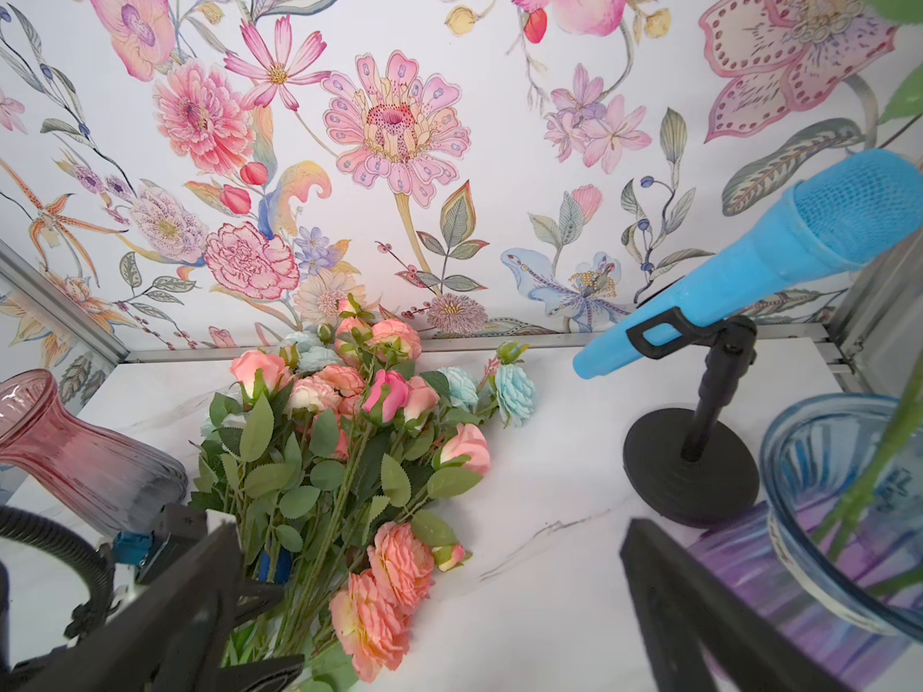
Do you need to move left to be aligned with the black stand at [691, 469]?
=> No.
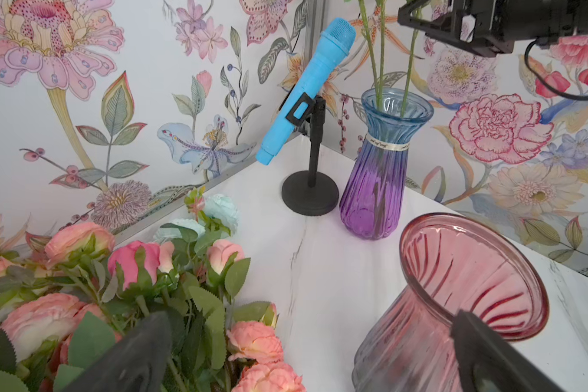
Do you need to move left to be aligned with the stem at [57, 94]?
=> Yes.
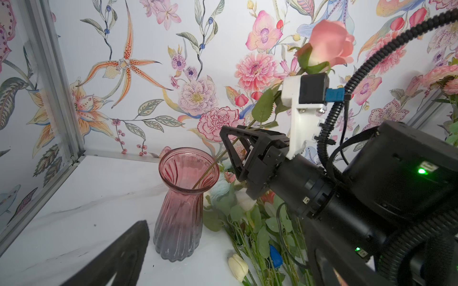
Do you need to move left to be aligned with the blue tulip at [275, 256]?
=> No.
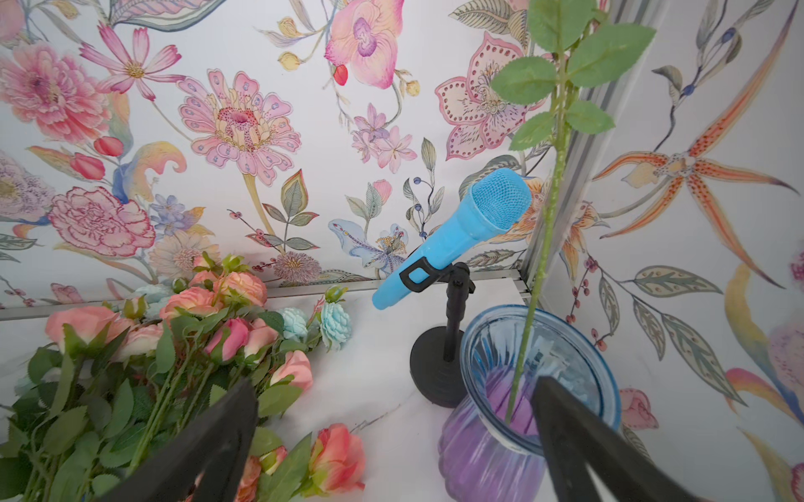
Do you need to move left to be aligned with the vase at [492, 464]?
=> No.
